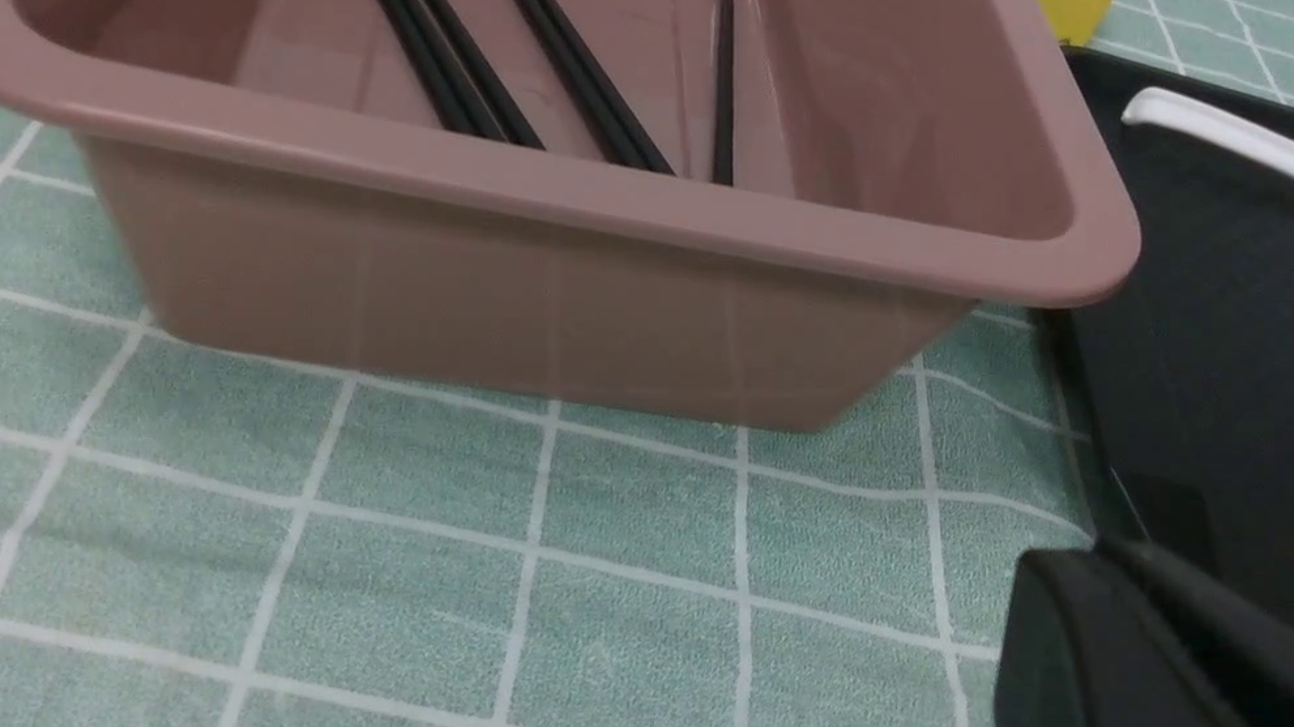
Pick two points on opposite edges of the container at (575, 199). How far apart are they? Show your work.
Real size ~ 20.5 cm
Edge pixels: (80, 144), (1102, 144)
Size in the image = 1102 - 80 = 1022 px
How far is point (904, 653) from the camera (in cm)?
26.0
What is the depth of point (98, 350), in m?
0.258
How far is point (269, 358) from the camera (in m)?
0.269
